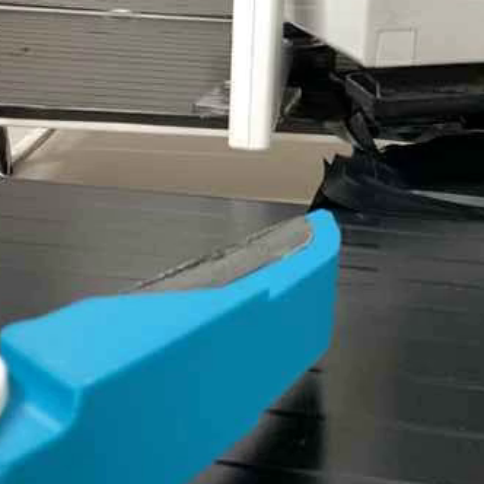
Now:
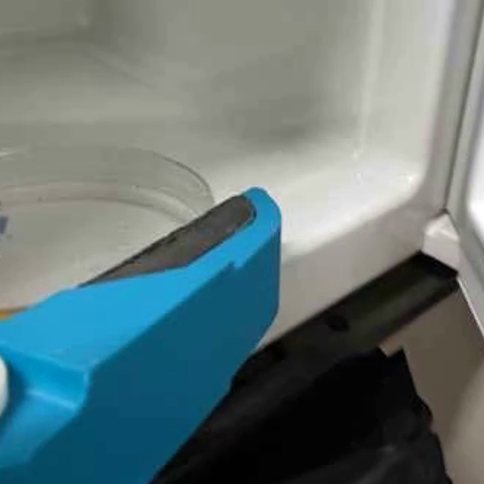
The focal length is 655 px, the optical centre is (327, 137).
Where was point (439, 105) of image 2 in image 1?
out of view
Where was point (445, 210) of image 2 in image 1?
out of view
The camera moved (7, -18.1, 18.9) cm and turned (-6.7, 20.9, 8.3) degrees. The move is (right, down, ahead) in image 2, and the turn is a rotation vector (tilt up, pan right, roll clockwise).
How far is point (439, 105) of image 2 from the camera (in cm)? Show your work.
In image 1: out of view, so can't triangulate
Estimated depth ≈ 24.5 cm
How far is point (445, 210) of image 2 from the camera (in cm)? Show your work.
In image 1: out of view, so can't triangulate
Estimated depth ≈ 26.4 cm
